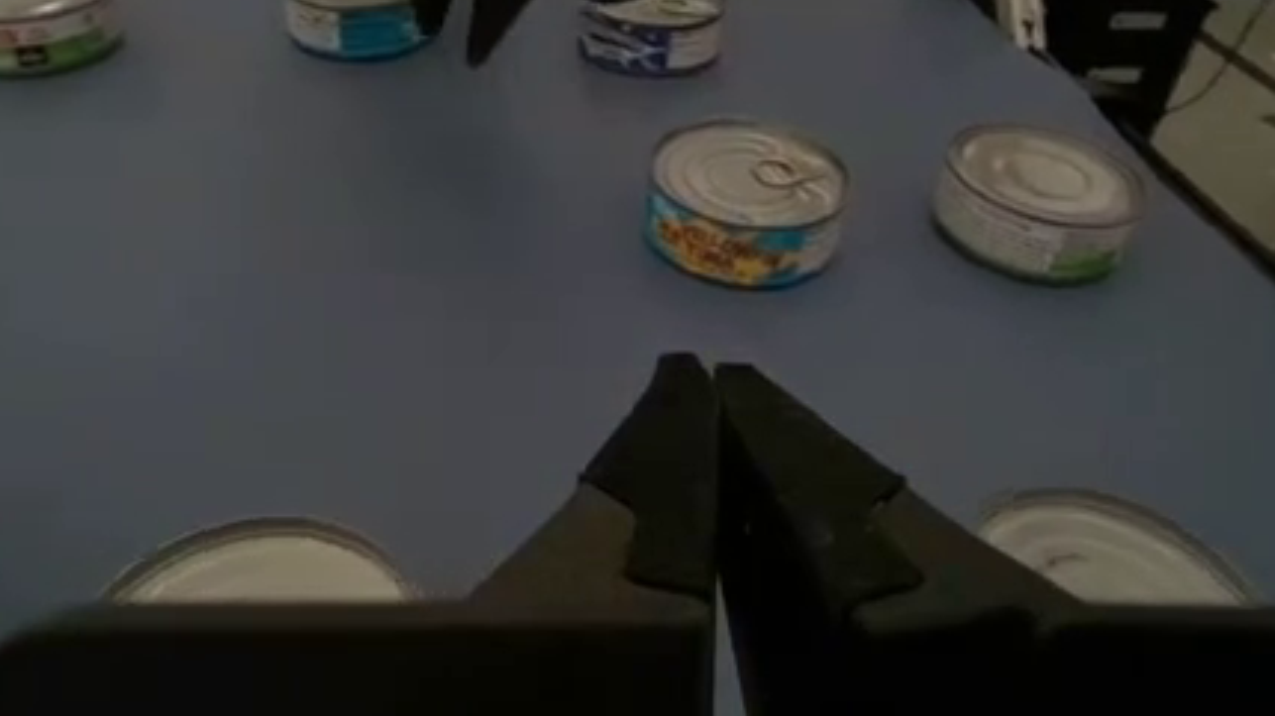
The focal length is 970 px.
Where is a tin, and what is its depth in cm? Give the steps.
Position in the image: (747, 179)
Edge pixels: (651, 189), (839, 219)
Size in pixels = √((839 − 651)² + (219 − 189)²) = 190 px
Real size ≈ 7.6 cm
Distance = focal length × real size / size in pixels = 970 × 7.6 / 190 = 38.8 cm
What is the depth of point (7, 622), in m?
0.253
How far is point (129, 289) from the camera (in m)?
0.364
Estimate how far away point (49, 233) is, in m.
0.387
